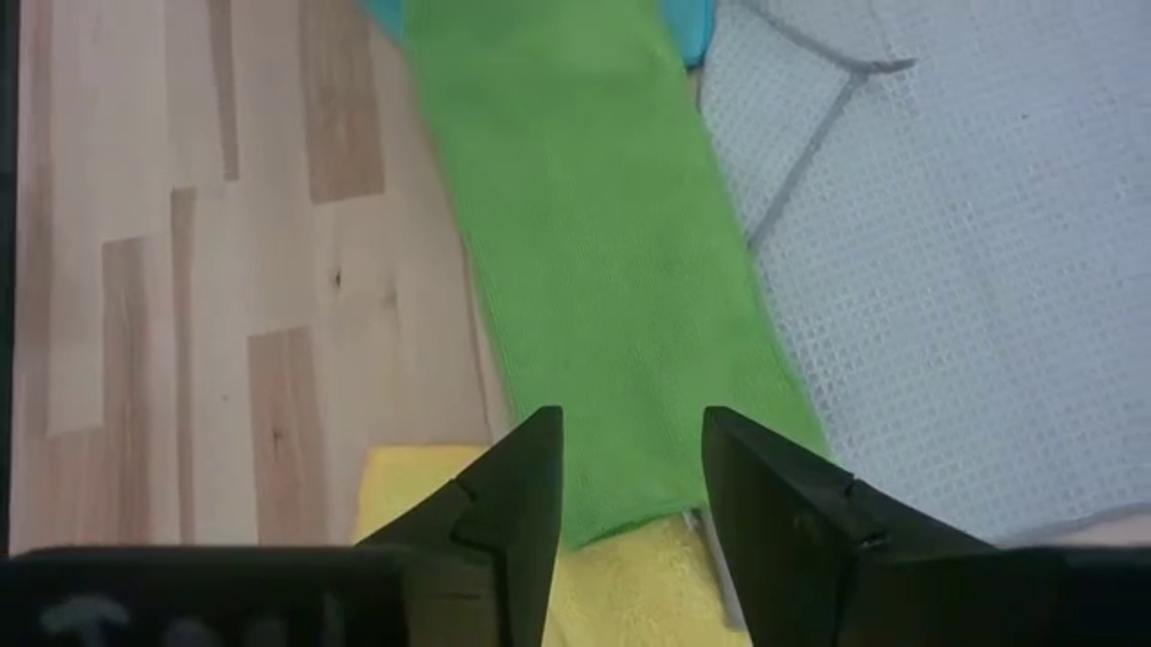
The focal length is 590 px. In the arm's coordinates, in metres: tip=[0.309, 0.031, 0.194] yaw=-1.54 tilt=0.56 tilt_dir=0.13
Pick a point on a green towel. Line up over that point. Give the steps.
Green towel: pixel (633, 338)
Going straight down, the gripper lands at: (621, 436)
Offset right in the picture ≈ 0.008 m
Offset up in the picture ≈ 0.049 m
Picture right, in the arm's axes = (cos(yaw), sin(yaw)) = (cos(-1.54), sin(-1.54)) = (0.031, -1.000)
Picture up, in the arm's axes = (-sin(yaw), cos(yaw)) = (1.000, 0.031)
Move = offset right × picture right + offset up × picture up = 0.008 × (0.031, -1.000) + 0.049 × (1.000, 0.031) = (0.049, -0.006) m
Target = tip + move = (0.309, 0.031) + (0.049, -0.006) = (0.358, 0.025) m
Length of the move = √(0.049² + (-0.006)²) = 0.049 m
Already lined up (within 0.02 m)? 0.049 ≥ 0.02, so no
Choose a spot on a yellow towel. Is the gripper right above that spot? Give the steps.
Yellow towel: pixel (633, 584)
Going straight down, the gripper lands at: (621, 436)
Offset right in the picture ≈ 0.007 m
Offset up in the picture ≈ -0.073 m
Picture right, in the arm's axes = (cos(yaw), sin(yaw)) = (cos(-1.54), sin(-1.54)) = (0.031, -1.000)
Picture up, in the arm's axes = (-sin(yaw), cos(yaw)) = (1.000, 0.031)
Move = offset right × picture right + offset up × picture up = 0.007 × (0.031, -1.000) + (-0.073) × (1.000, 0.031) = (-0.073, -0.009) m
Target = tip + move = (0.309, 0.031) + (-0.073, -0.009) = (0.236, 0.022) m
Length of the move = √((-0.073)² + (-0.009)²) = 0.074 m
Lined up (within 0.02 m)? 0.074 ≥ 0.02, so no
